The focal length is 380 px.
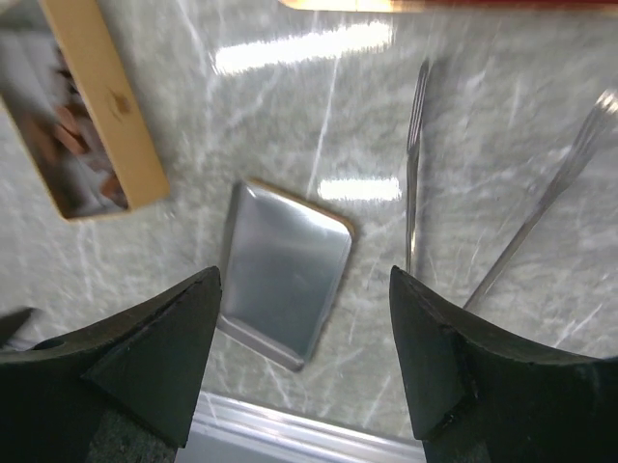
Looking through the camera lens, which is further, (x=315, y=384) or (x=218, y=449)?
(x=218, y=449)

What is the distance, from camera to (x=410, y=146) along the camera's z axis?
0.275 meters

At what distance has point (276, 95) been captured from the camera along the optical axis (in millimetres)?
298

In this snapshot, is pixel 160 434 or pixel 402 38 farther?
pixel 402 38

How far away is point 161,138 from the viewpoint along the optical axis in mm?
361

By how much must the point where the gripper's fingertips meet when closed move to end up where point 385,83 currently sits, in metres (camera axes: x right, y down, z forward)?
(0.054, -0.120, 0.114)

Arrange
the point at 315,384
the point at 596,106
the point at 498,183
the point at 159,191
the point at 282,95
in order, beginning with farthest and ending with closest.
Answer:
1. the point at 315,384
2. the point at 159,191
3. the point at 282,95
4. the point at 498,183
5. the point at 596,106

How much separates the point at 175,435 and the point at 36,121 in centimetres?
40.4

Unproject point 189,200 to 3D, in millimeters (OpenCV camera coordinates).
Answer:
(-127, -29, 380)

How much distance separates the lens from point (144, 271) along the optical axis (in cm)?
45.8

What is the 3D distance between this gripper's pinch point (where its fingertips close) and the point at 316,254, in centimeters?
19.8

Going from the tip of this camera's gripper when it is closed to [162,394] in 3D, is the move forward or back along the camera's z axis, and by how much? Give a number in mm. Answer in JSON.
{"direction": "back", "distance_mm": 54}

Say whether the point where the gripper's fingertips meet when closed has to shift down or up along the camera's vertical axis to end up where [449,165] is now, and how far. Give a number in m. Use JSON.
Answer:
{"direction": "up", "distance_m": 0.064}

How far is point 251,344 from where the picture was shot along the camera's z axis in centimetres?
43.8

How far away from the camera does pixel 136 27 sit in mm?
321

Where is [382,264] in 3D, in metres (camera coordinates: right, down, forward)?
(0.057, 0.030, 0.326)

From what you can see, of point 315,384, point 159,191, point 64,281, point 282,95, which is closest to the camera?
point 282,95

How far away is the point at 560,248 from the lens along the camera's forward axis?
26.5 centimetres

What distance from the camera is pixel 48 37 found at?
36.1 cm

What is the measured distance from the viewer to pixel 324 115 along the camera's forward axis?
0.953 ft

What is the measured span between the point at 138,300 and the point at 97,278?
0.071 m

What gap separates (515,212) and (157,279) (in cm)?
38.6

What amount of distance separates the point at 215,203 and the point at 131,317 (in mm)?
283

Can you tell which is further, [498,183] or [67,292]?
[67,292]

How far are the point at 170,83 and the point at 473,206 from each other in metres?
0.273

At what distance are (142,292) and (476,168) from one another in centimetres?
41.3

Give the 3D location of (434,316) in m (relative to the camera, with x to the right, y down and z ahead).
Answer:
(0.029, 0.022, 0.094)
